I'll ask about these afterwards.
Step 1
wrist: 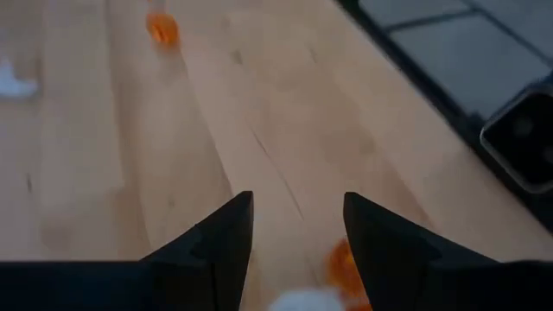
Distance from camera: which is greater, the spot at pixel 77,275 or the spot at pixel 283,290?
the spot at pixel 283,290
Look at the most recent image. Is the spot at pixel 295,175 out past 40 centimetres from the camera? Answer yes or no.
no
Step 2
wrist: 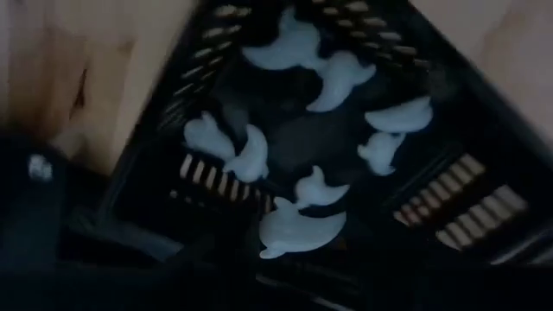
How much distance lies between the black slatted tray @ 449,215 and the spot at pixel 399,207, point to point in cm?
2.5 centimetres
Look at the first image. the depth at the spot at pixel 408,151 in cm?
17.4 centimetres
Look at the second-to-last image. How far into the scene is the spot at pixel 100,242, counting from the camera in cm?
13.5 centimetres
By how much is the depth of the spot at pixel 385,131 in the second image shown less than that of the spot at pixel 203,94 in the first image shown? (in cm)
5.8 centimetres
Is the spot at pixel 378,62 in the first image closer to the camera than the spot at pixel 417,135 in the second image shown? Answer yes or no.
no
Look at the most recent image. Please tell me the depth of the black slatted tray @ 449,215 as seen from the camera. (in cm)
13.8 centimetres
